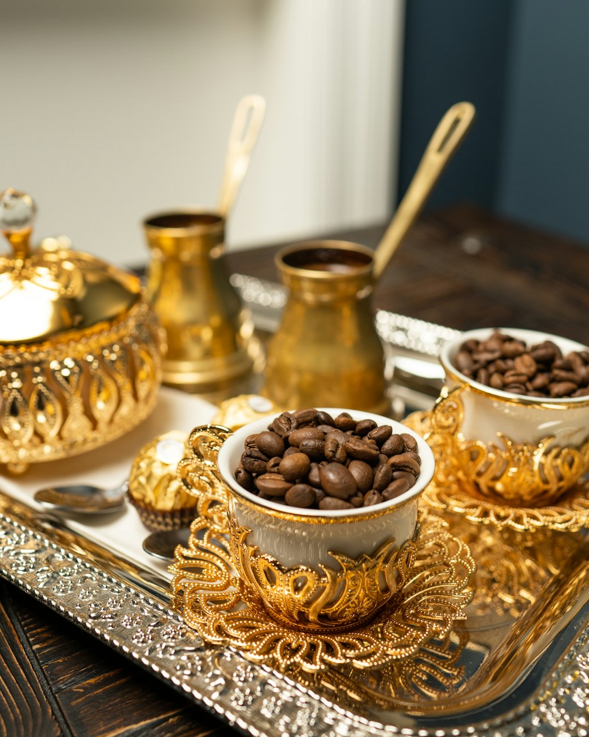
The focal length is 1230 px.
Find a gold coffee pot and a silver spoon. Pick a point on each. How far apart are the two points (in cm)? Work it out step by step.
Gold coffee pot: at (341, 301), depth: about 51.5 cm
Silver spoon: at (83, 499), depth: about 48.7 cm
Difference across the image: about 13.1 cm
Depth difference = 51.5 - 48.7 = 2.8 cm
Straight-line distance = sqrt(difference across the image^2 + depth difference^2) = sqrt(13.1^2 + 2.8^2) = 13.4 cm
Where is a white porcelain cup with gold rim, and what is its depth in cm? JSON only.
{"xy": [314, 542], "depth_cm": 39.2}
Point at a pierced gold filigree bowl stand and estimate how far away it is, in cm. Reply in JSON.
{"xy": [294, 645], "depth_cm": 40.0}
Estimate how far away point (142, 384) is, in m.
0.524
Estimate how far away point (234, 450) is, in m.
0.415
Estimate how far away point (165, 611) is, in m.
0.415
